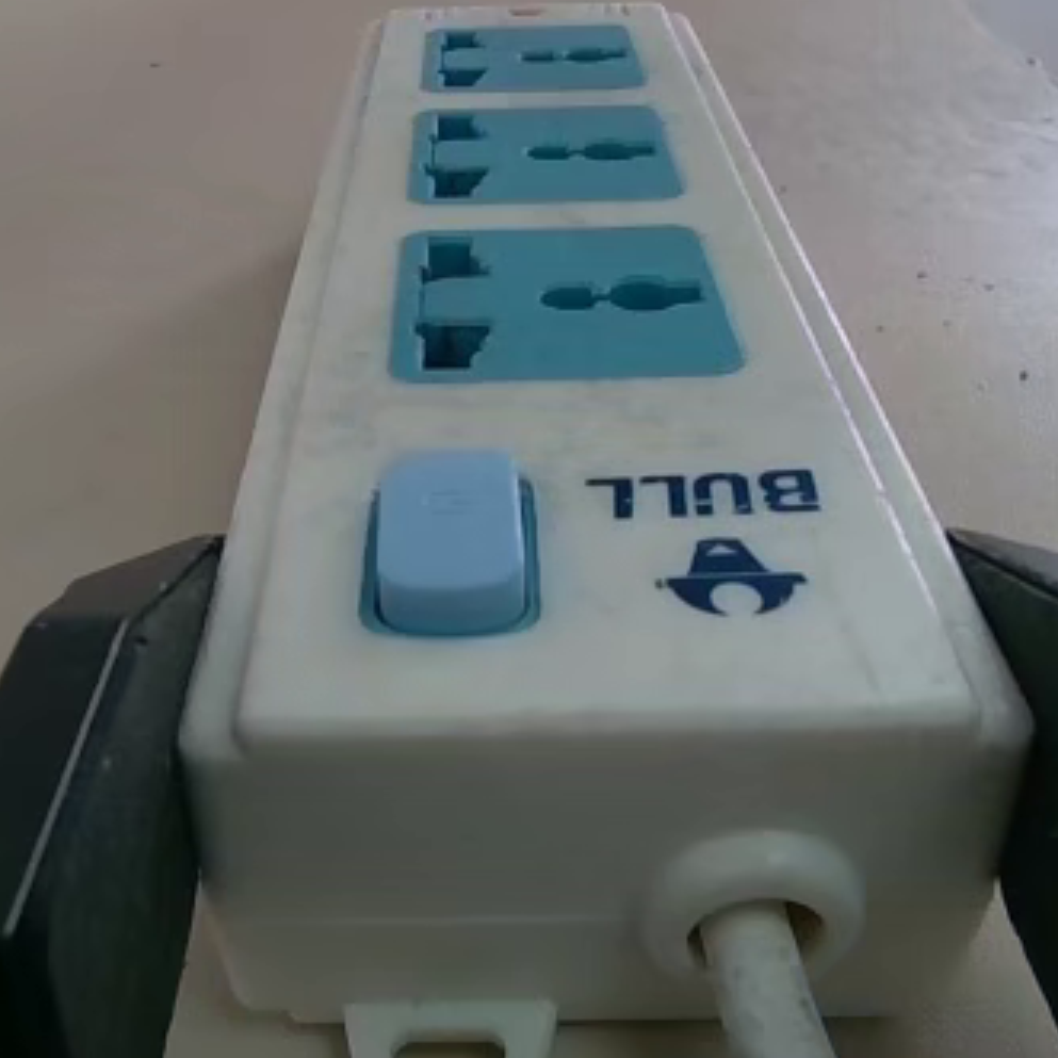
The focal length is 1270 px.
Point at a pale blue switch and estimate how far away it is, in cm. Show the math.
Pixel: (445, 525)
Endpoints: (375, 543), (525, 543)
Apparent size = 525 - 375 = 150 px
Actual size ≈ 1.1 cm
Depth = focal length · actual size / apparent size = 1270 · 1.1 / 150 = 9.3 cm
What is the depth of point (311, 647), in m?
0.085
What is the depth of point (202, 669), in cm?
8.6
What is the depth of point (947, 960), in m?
0.094
